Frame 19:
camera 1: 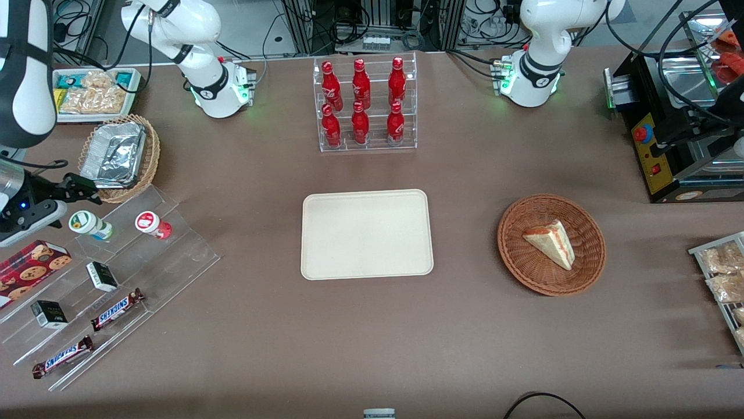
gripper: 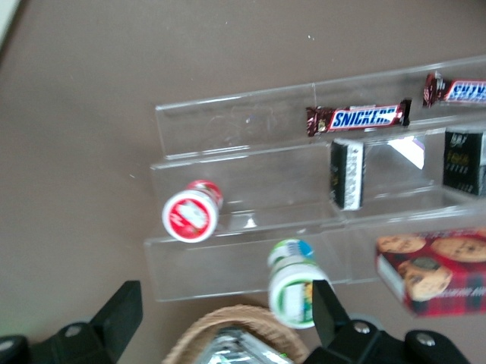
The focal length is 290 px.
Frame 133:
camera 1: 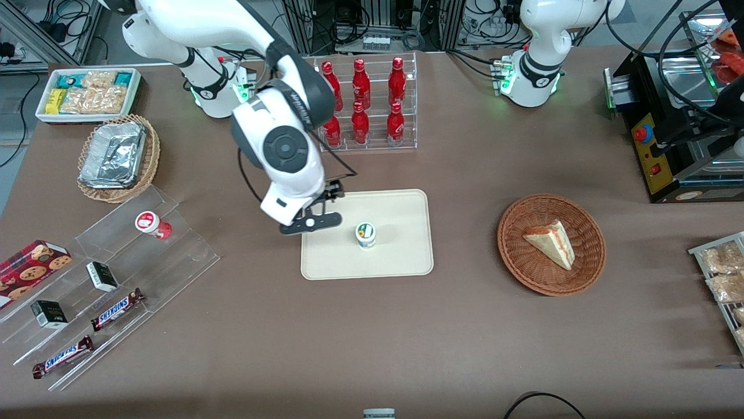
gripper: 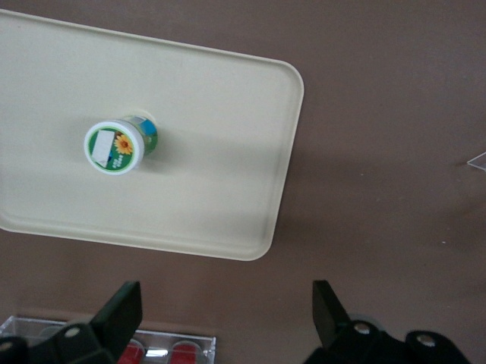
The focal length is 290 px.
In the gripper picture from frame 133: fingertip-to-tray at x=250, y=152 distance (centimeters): 24
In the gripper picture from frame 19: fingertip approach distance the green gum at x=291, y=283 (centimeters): 9
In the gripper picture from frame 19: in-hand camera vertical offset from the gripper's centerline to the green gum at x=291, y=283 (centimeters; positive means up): -5
